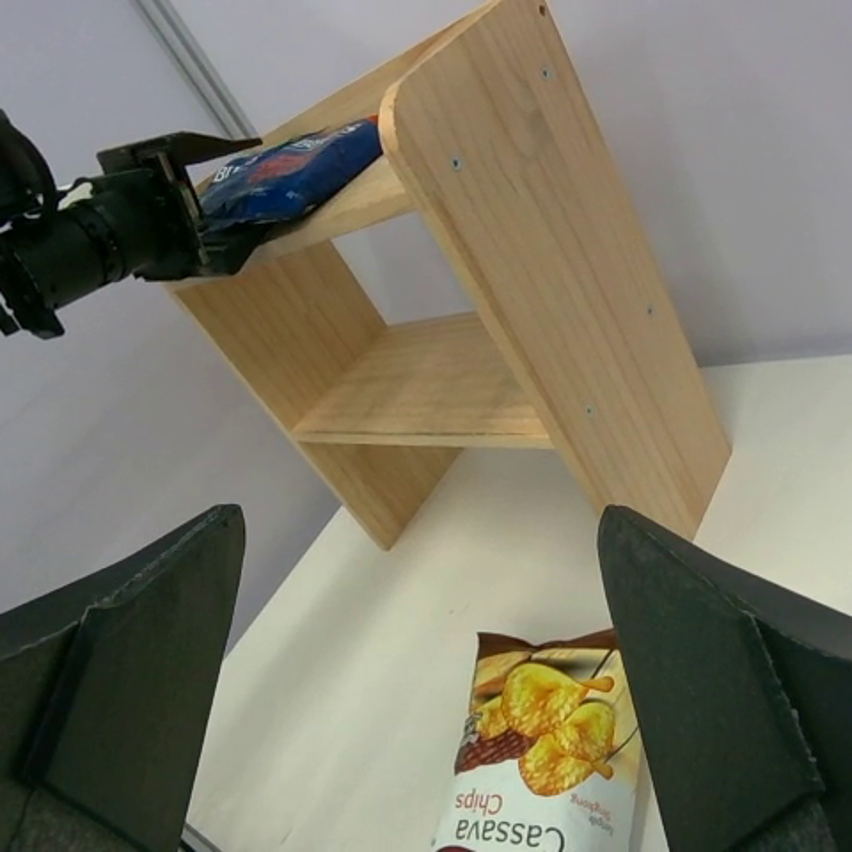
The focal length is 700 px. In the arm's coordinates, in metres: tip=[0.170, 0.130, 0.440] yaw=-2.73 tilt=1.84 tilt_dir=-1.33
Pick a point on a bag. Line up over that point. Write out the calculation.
Bag: at (547, 767)
Spot straight below the gripper: below the image
Error right in the image ≈ -0.110 m
Error up in the image ≈ 0.171 m
Image right, in the arm's axes = (cos(yaw), sin(yaw)) = (cos(-2.73), sin(-2.73)) = (-0.916, -0.400)
Image up, in the arm's axes = (-sin(yaw), cos(yaw)) = (0.400, -0.916)
Move = error right · image right + error up · image up = -0.110 · (-0.916, -0.400) + 0.171 · (0.400, -0.916) = (0.169, -0.113) m
Goal = tip + move = (0.170, 0.130) + (0.169, -0.113) = (0.339, 0.017) m
Length of the move = √(0.169² + (-0.113)²) = 0.203 m
Already lined up (within 0.02 m)? 0.203 ≥ 0.02, so no
